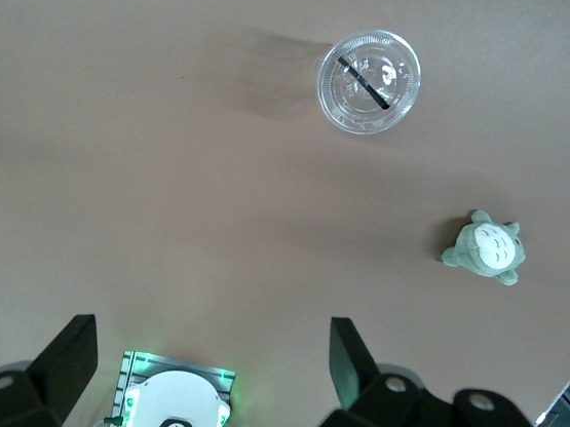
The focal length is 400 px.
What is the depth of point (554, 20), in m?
0.489
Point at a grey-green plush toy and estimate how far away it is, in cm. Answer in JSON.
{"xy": [489, 247], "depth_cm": 53.2}
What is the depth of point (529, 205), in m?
0.578
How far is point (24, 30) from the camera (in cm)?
48.8
